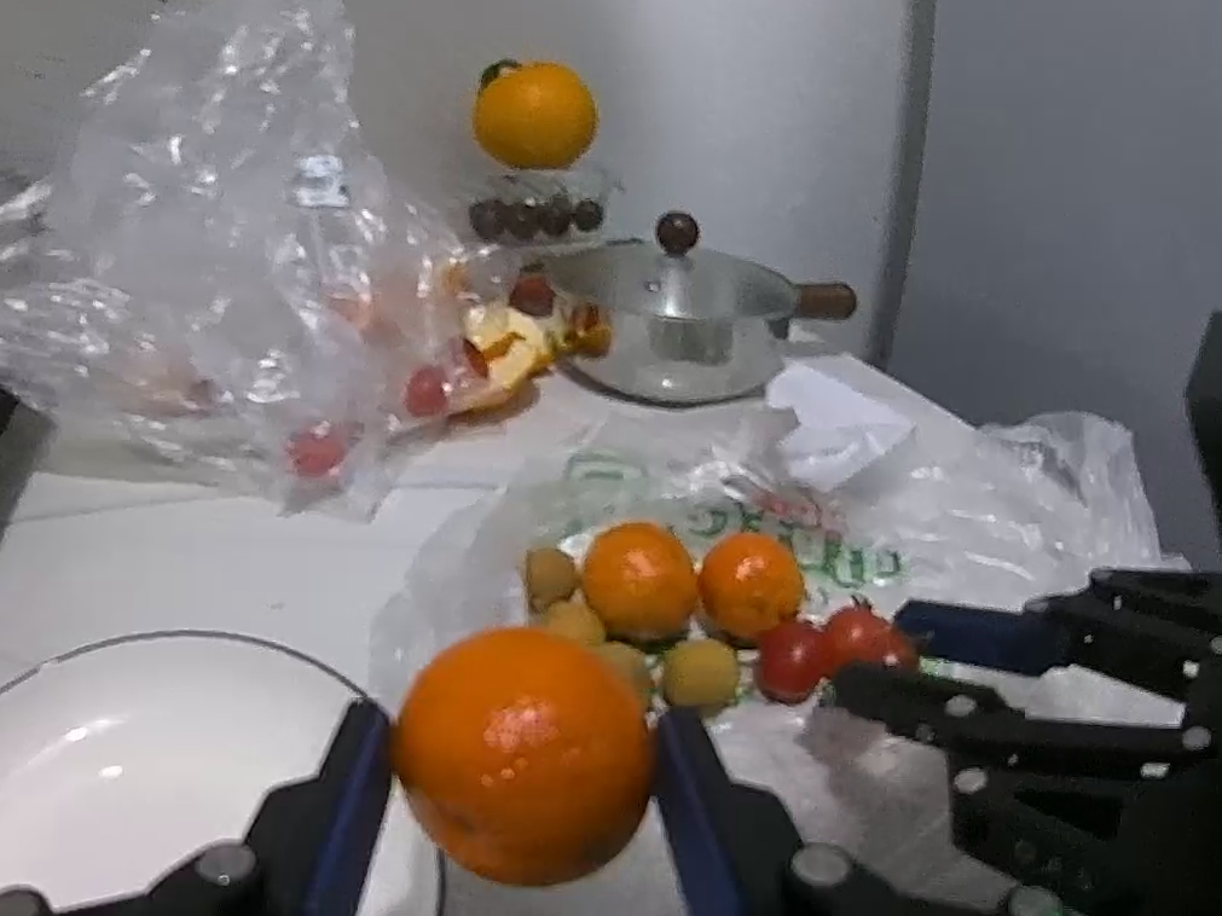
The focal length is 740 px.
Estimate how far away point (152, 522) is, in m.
0.347
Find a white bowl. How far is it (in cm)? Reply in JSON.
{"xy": [88, 788], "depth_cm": 20.6}
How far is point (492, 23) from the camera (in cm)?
54.1
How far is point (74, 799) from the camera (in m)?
0.201
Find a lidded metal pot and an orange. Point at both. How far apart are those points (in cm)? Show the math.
Lidded metal pot: at (675, 329), depth: about 41.3 cm
Orange: at (523, 754), depth: about 10.5 cm
Gap in the image plane: about 17.9 cm
Depth gap = 41.3 - 10.5 = 30.8 cm
Straight-line distance = sqrt(gap in the image plane^2 + depth gap^2) = sqrt(17.9^2 + 30.8^2) = 35.6 cm
